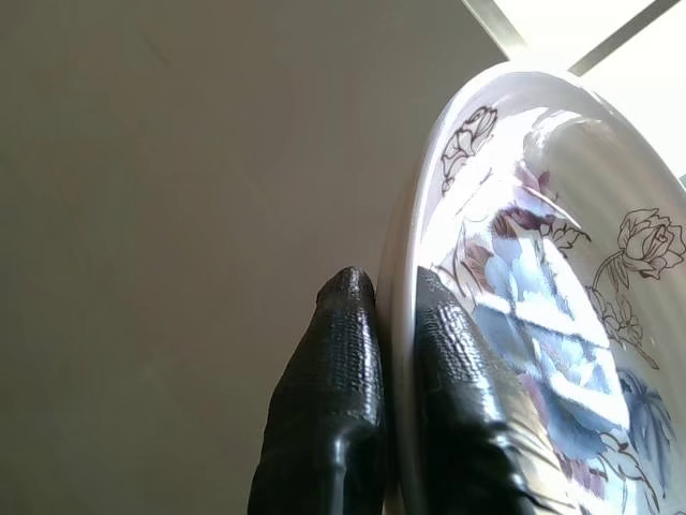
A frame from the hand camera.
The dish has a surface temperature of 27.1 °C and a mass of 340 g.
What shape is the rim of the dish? The rim is curved and rounded.
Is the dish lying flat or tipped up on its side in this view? It appears tipped up on its side.
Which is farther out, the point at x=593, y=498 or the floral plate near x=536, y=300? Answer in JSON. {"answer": "floral plate near x=536, y=300"}
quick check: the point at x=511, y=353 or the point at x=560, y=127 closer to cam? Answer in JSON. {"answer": "point at x=511, y=353"}
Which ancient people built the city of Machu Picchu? The Inca
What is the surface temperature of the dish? 27.1 °C
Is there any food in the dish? No, there is no food in the dish.
